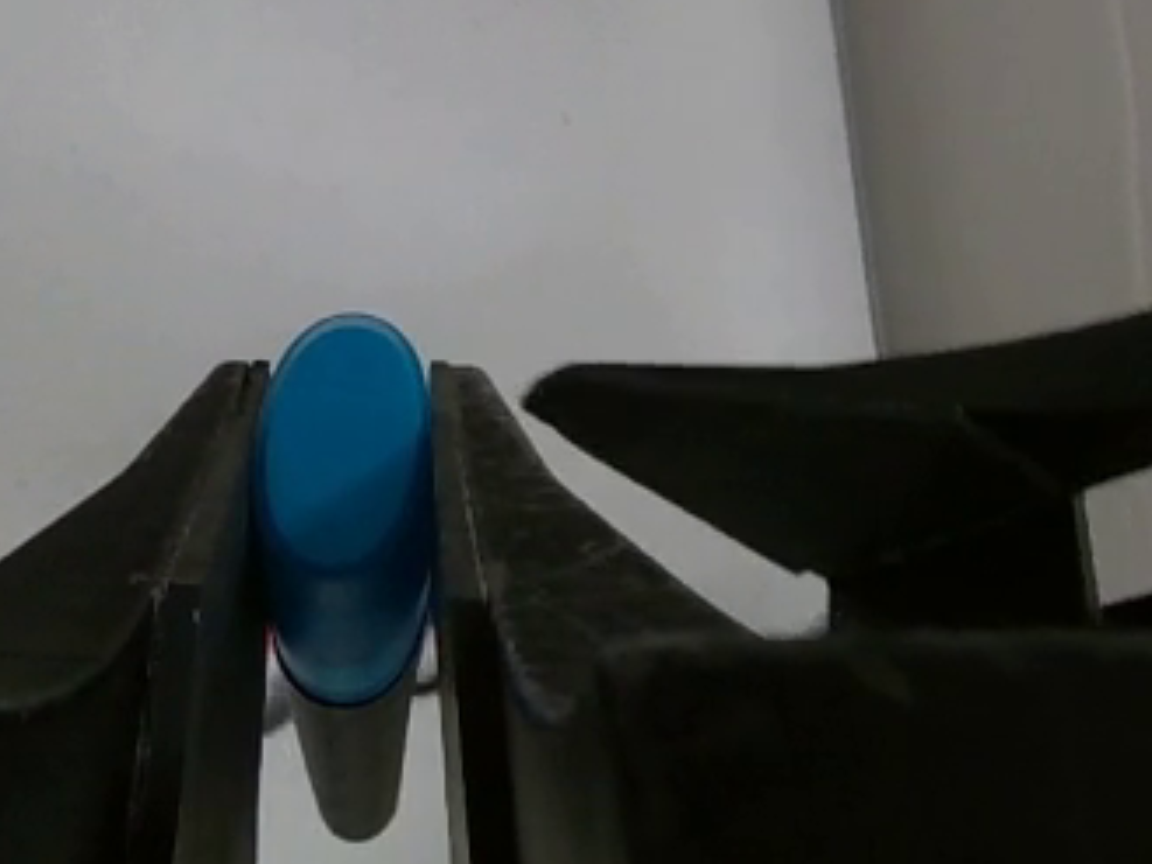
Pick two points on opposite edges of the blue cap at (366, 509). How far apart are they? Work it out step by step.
True size ≈ 1.3 cm
Opposite edges: (257, 513), (432, 507)
Size in the image = √((432 - 257)² + (513 - 507)²) = 175 px
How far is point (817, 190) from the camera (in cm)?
80.0
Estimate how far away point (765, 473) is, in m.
0.220
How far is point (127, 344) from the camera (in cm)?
39.6
